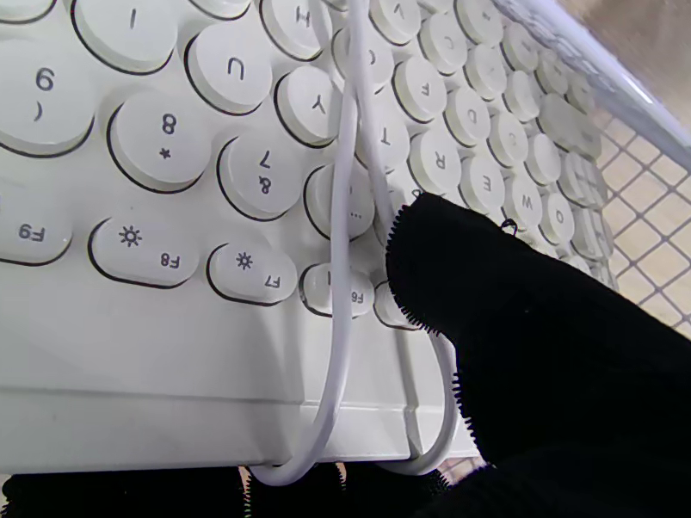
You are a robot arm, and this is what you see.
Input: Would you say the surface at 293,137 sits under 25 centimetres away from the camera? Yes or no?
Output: Yes
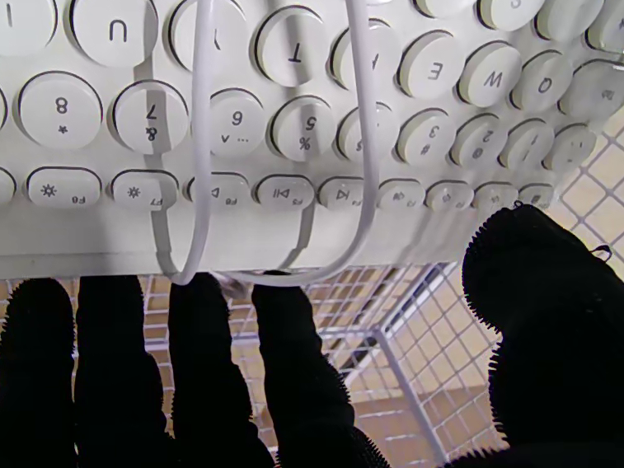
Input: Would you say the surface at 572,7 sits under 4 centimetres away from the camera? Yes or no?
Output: No
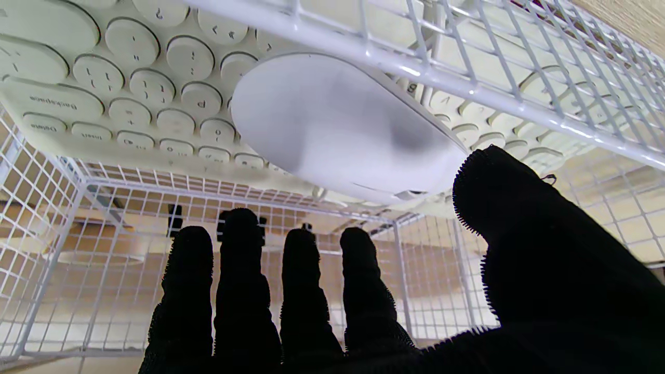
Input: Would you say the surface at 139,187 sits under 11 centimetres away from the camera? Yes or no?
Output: No
